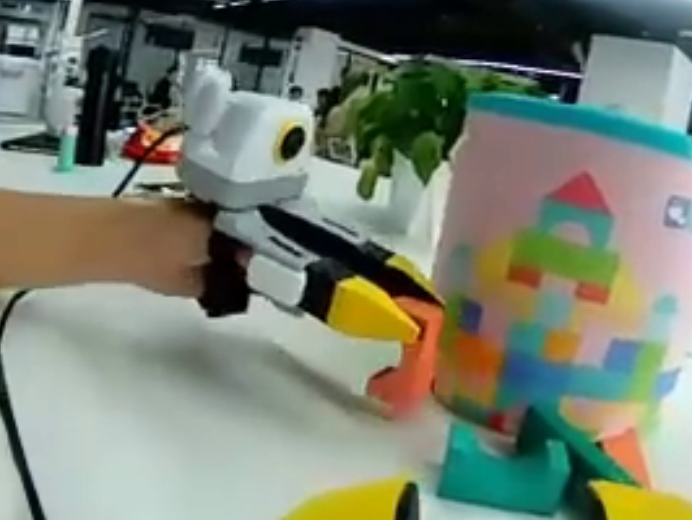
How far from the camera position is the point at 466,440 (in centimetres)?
25.6

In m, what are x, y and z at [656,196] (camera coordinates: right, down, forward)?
(0.168, -0.035, 0.261)

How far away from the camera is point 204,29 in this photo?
550.5 cm

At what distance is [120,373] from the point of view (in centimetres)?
31.5

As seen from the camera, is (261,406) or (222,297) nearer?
(261,406)

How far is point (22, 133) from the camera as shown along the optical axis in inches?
49.00

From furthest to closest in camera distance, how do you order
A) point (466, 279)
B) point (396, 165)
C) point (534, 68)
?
point (534, 68)
point (396, 165)
point (466, 279)

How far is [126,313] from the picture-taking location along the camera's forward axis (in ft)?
1.311

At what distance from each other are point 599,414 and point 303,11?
593.2 cm

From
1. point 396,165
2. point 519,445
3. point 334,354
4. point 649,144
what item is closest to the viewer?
point 649,144

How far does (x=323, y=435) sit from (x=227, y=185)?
14.9 cm

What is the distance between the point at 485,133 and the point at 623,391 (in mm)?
180

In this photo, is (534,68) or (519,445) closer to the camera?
(519,445)

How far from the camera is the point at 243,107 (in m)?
0.304

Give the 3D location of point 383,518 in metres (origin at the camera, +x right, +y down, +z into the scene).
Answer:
(0.005, 0.049, 0.096)

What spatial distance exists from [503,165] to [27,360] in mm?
319

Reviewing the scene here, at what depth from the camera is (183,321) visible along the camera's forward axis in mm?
408

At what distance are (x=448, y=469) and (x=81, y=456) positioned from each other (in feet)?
0.589

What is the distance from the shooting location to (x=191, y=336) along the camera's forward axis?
38.6 centimetres

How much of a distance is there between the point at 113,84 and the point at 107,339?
784mm

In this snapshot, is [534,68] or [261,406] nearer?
[261,406]

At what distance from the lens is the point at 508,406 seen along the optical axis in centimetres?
31.0

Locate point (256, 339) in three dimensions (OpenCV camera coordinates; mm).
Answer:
(-69, 59, 404)
